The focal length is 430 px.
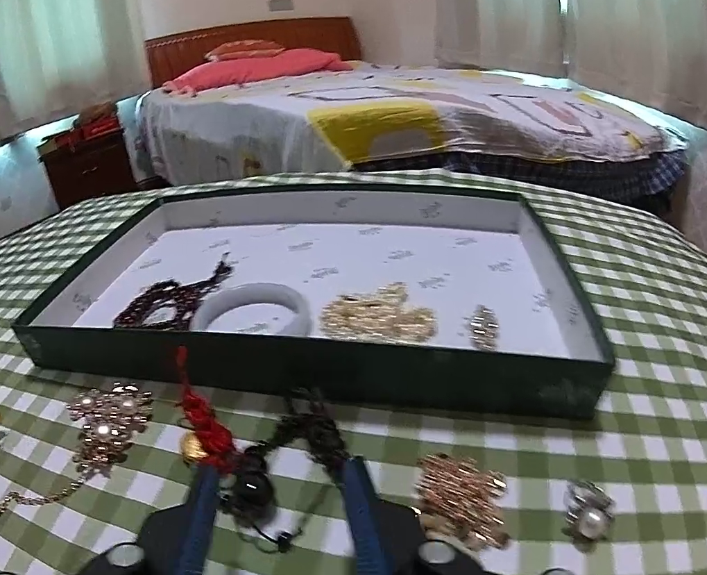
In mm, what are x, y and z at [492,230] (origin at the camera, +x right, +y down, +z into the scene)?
(118, -52, 348)

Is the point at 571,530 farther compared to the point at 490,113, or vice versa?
the point at 490,113

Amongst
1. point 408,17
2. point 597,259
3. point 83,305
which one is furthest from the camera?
point 408,17

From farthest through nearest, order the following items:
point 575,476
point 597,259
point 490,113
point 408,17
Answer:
1. point 408,17
2. point 490,113
3. point 597,259
4. point 575,476

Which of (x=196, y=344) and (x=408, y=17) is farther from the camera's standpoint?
(x=408, y=17)

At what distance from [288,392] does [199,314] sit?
85mm

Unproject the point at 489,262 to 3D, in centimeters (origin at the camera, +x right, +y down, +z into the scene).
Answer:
(10.0, -2.1, 30.2)

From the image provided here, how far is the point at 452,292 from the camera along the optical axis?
0.881 ft

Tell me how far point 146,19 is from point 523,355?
8.901ft

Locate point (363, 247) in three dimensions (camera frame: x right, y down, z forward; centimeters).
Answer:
(0.8, -3.0, 32.4)

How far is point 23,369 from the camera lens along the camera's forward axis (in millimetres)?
217

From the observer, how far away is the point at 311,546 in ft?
0.425

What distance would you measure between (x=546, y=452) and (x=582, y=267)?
0.640 ft

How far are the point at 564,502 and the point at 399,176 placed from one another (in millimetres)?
455

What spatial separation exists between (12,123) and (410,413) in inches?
99.32

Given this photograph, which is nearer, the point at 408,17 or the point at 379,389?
the point at 379,389

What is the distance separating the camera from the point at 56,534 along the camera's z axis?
0.122 m

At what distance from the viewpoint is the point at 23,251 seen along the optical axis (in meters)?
0.416

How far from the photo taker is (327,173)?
1.782 ft

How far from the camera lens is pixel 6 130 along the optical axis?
162.9 centimetres

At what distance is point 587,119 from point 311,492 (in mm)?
1223

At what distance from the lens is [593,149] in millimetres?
880

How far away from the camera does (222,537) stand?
5.14 inches
